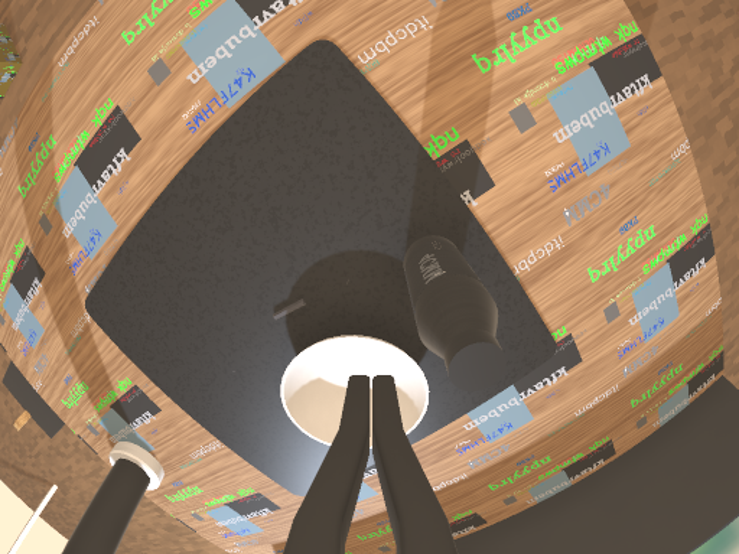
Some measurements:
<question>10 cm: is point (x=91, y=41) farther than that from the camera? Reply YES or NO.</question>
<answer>YES</answer>
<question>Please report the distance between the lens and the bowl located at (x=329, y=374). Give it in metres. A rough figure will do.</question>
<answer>0.36</answer>
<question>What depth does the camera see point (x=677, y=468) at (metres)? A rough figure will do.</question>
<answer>0.36</answer>
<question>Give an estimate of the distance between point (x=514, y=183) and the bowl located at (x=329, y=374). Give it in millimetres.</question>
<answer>250</answer>
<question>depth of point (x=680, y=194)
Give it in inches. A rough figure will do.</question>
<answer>11</answer>
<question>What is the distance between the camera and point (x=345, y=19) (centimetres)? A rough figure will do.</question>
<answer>25</answer>
